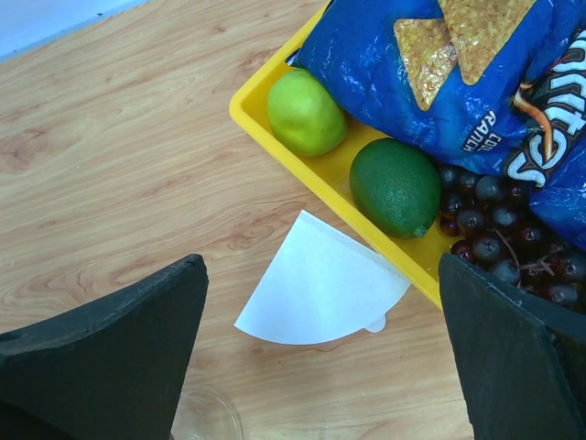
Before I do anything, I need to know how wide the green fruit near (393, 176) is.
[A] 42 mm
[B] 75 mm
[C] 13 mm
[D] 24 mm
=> [B]
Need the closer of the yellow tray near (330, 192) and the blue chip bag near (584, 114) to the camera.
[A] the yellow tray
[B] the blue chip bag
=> [B]
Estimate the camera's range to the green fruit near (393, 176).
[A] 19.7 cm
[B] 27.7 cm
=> [B]
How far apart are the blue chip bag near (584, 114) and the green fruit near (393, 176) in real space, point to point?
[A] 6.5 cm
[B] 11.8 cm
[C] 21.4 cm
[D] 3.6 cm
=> [B]
